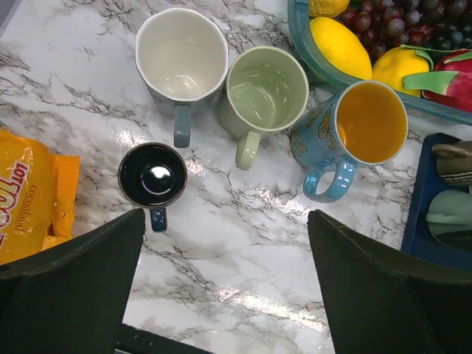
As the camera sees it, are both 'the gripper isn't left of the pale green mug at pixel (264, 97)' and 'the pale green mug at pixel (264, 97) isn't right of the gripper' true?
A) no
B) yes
A
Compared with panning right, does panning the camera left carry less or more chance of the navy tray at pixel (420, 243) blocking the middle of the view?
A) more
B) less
B
